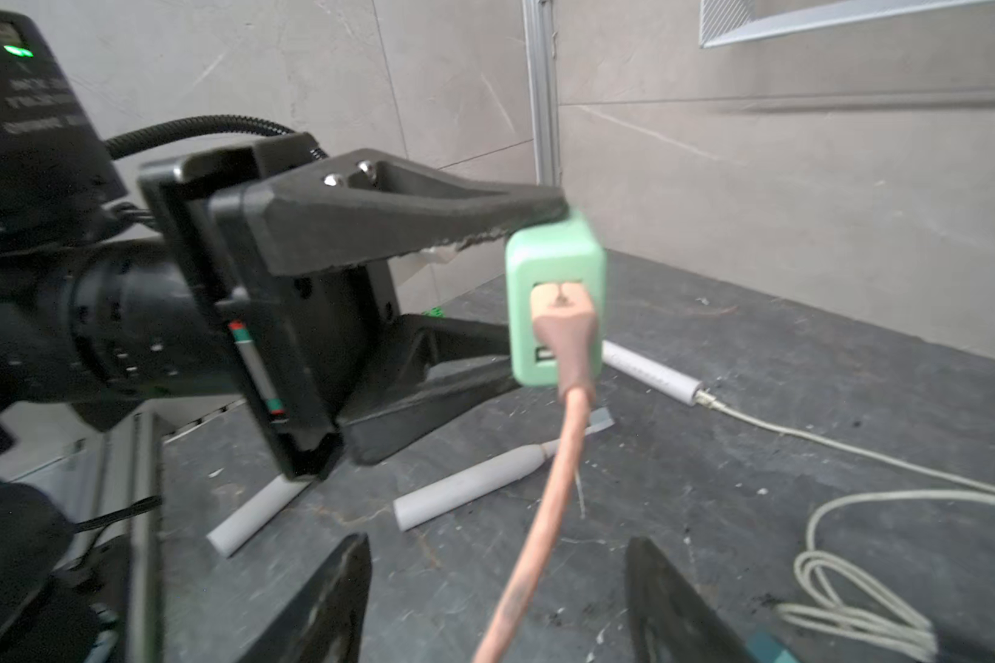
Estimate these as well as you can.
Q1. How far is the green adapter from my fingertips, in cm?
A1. 7

